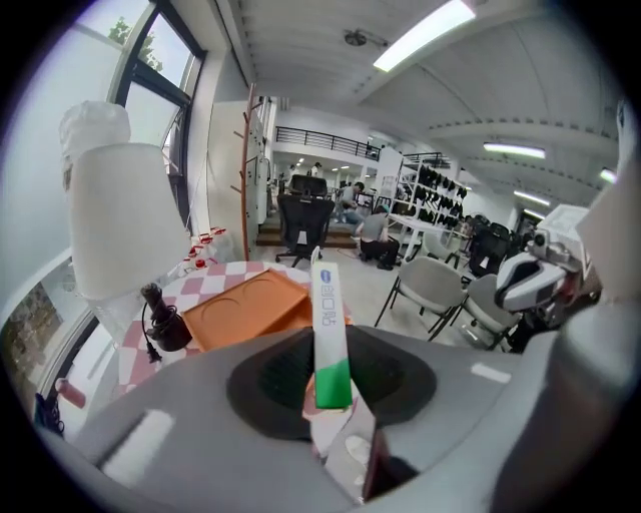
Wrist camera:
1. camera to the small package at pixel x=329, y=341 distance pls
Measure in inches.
~3.9 inches
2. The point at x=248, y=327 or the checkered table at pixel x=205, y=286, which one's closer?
the point at x=248, y=327
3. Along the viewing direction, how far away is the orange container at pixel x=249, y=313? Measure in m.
~0.274 metres
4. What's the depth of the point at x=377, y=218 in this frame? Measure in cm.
~206.2 centimetres
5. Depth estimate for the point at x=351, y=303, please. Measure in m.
~1.496 metres
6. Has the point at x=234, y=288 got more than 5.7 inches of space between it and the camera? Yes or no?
yes
